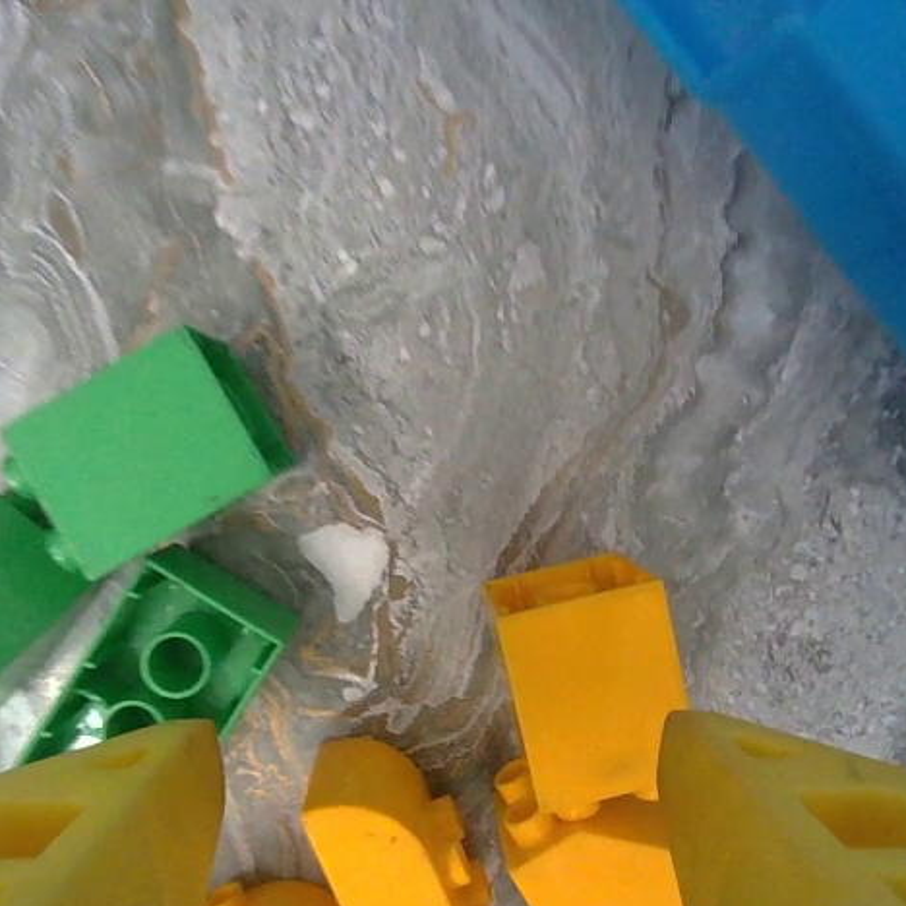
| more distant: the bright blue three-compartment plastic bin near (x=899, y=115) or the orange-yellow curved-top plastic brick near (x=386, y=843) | the orange-yellow curved-top plastic brick |
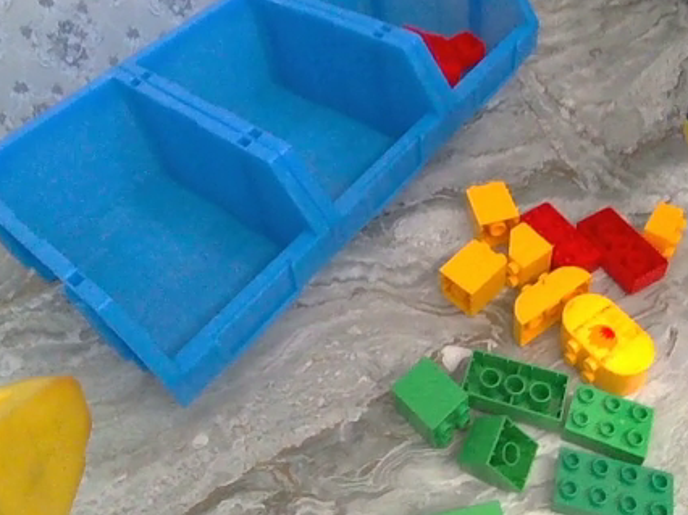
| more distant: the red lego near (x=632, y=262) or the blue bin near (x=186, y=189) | the blue bin |
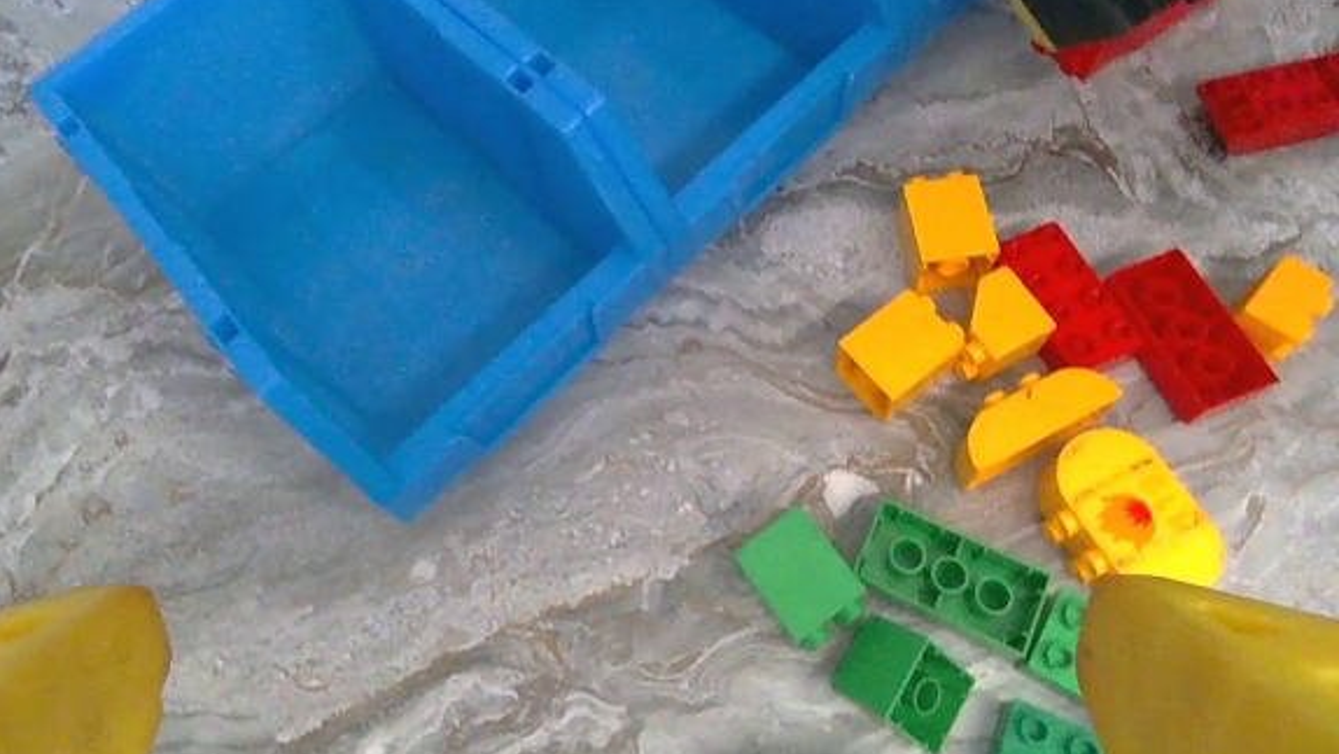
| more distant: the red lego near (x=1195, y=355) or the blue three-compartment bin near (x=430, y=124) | the blue three-compartment bin |
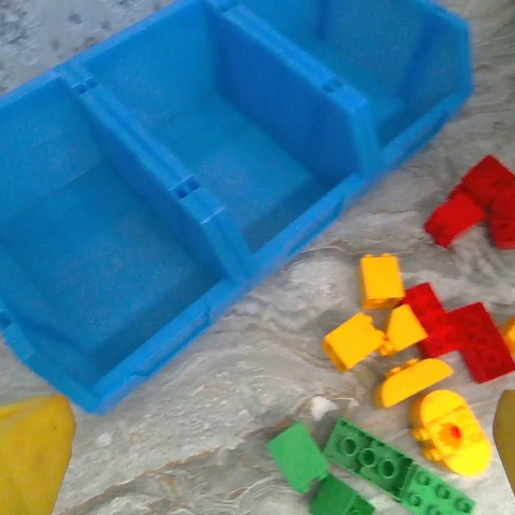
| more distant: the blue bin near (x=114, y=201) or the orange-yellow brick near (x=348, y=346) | the blue bin |
